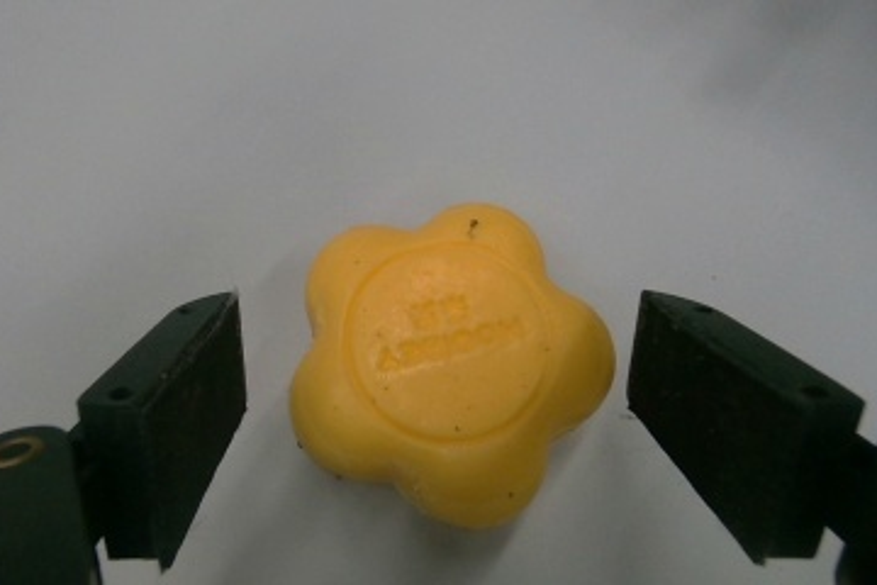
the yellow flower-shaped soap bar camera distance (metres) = 0.10
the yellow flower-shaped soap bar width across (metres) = 0.06
